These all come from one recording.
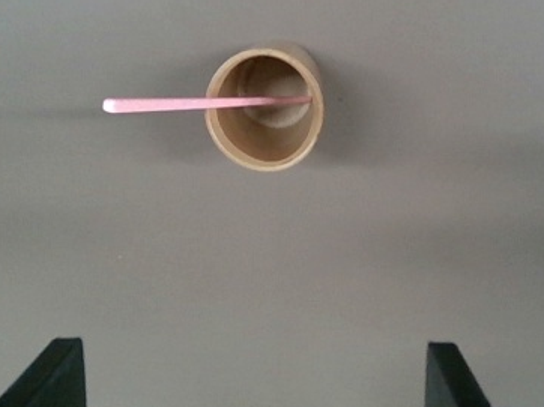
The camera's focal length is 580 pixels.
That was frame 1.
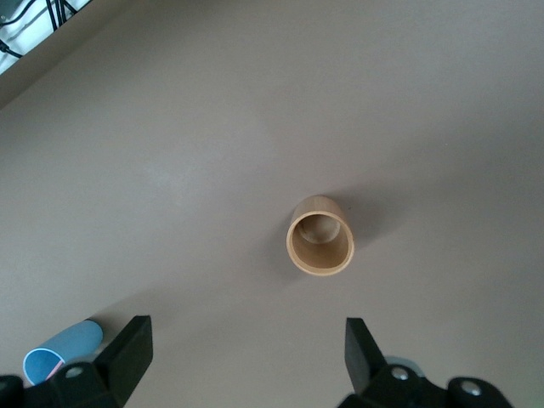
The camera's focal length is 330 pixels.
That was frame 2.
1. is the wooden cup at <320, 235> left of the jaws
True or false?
false
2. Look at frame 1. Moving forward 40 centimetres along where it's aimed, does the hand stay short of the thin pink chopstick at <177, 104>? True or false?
false
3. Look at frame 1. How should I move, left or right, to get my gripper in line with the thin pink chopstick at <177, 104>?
left
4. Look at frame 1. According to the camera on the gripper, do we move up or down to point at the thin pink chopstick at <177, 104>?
up
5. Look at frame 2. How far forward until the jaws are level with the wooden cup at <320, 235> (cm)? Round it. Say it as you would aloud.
thirty-five centimetres
